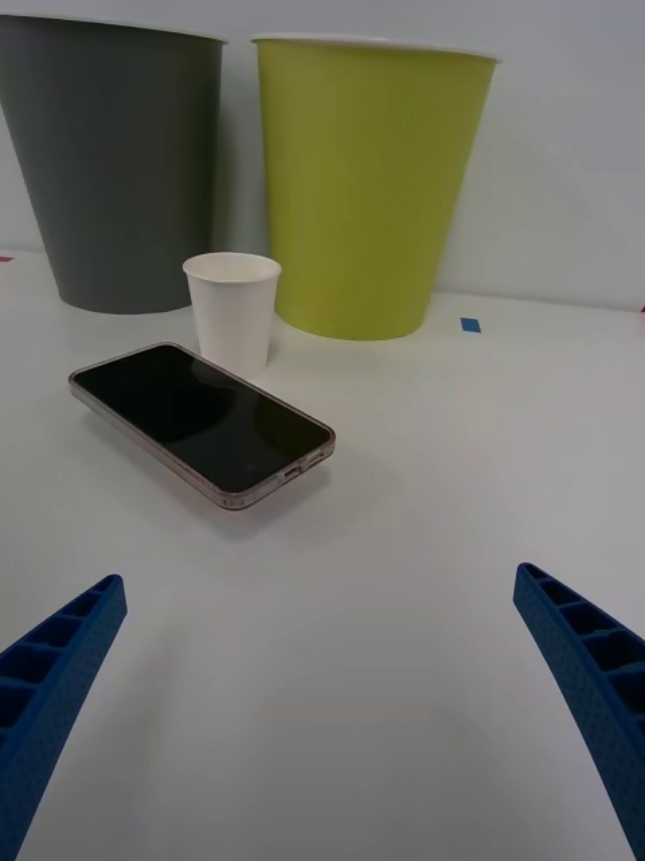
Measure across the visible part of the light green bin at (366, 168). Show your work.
True size ≈ 22.6 cm
Opposite edges: (357, 337), (376, 39)
Apparent size = √((376 - 357)² + (337 - 39)²) = 299 px
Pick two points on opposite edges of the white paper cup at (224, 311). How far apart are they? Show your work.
True size ≈ 5.8 cm
Opposite edges: (194, 307), (271, 319)
Apparent size = √((271 - 194)² + (319 - 307)²) = 78 px
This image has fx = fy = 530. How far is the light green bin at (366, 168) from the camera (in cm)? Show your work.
Distance = focal length × true size / apparent size = 530 × 22.6 / 299 = 40.1 cm
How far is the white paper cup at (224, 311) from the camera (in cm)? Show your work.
Distance = focal length × true size / apparent size = 530 × 5.8 / 78 = 39.4 cm
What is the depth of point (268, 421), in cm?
29.9
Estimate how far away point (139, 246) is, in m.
0.478
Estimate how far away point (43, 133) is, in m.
0.418
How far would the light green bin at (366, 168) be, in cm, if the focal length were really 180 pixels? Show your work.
Distance = focal length × true size / apparent size = 180 × 22.6 / 299 = 13.6 cm
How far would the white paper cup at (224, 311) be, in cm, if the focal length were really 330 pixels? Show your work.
Distance = focal length × true size / apparent size = 330 × 5.8 / 78 = 24.5 cm
